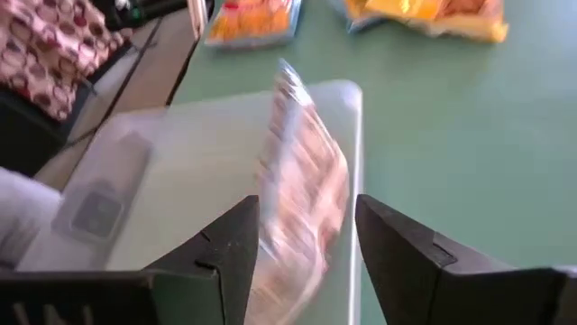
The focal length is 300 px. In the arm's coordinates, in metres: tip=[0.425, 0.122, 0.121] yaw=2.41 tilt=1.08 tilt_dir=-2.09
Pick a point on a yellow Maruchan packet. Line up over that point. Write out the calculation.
Yellow Maruchan packet: at (470, 18)
Spot straight below the gripper: (368, 292)
Offset right in the picture: about 0.131 m
Offset up in the picture: about 0.204 m
Picture right, in the arm's axes = (cos(yaw), sin(yaw)) = (cos(2.41), sin(2.41)) = (-0.744, 0.668)
Picture up, in the arm's axes = (-sin(yaw), cos(yaw)) = (-0.668, -0.744)
Move = offset right * picture right + offset up * picture up = 0.131 * (-0.744, 0.668) + 0.204 * (-0.668, -0.744) = (-0.234, -0.064) m
New position = tip + move = (0.425, 0.122) + (-0.234, -0.064) = (0.191, 0.058) m
Length of the move = sqrt((-0.234)^2 + (-0.064)^2) = 0.243 m
Already lined up (within 0.02 m)? 0.243 >= 0.02, so no
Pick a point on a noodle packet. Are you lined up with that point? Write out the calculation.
Noodle packet: at (255, 23)
Spot straight below the gripper: (368, 292)
Offset right in the picture: about -0.075 m
Offset up in the picture: about 0.311 m
Picture right, in the arm's axes = (cos(yaw), sin(yaw)) = (cos(2.41), sin(2.41)) = (-0.744, 0.668)
Picture up, in the arm's axes = (-sin(yaw), cos(yaw)) = (-0.668, -0.744)
Move = offset right * picture right + offset up * picture up = -0.075 * (-0.744, 0.668) + 0.311 * (-0.668, -0.744) = (-0.152, -0.281) m
New position = tip + move = (0.425, 0.122) + (-0.152, -0.281) = (0.273, -0.159) m
Length of the move = sqrt((-0.152)^2 + (-0.281)^2) = 0.319 m
Lined up (within 0.02 m)? 0.319 >= 0.02, so no
